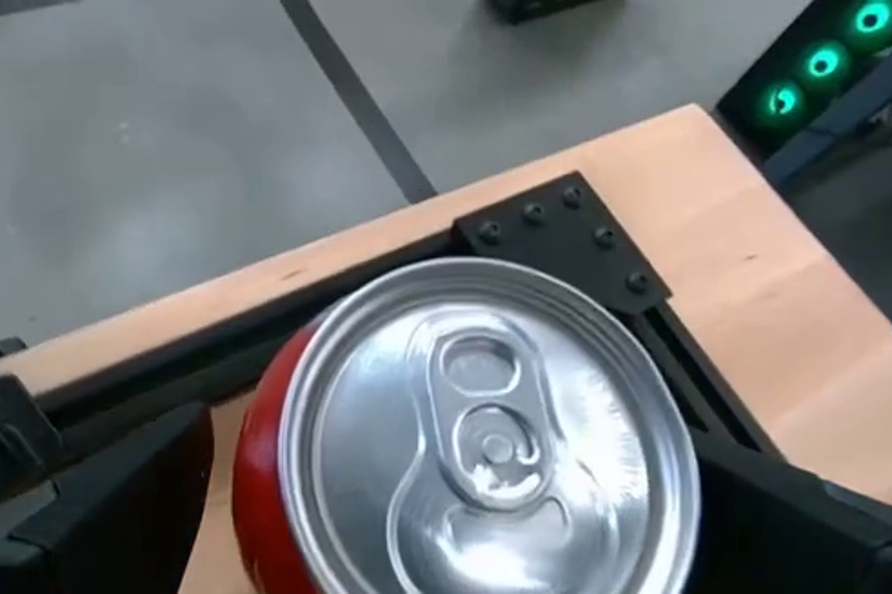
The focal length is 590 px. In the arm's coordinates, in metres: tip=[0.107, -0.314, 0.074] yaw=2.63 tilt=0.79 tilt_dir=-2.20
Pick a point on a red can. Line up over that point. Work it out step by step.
Red can: at (487, 445)
Spot straight below the gripper: (427, 427)
Error right in the image ≈ 0.001 m
Error up in the image ≈ -0.011 m
Image right, in the arm's axes = (cos(yaw), sin(yaw)) = (cos(2.63), sin(2.63)) = (-0.872, 0.490)
Image up, in the arm's axes = (-sin(yaw), cos(yaw)) = (-0.490, -0.872)
Move = error right × image right + error up × image up = 0.001 × (-0.872, 0.490) + (-0.011) × (-0.490, -0.872) = (0.005, 0.010) m
Target = tip + move = (0.107, -0.314) + (0.005, 0.010) = (0.112, -0.304) m
Distance to move = √(0.005² + 0.010²) = 0.011 m
Lined up to begin with (within 0.02 m)? 0.011 < 0.02, so yes
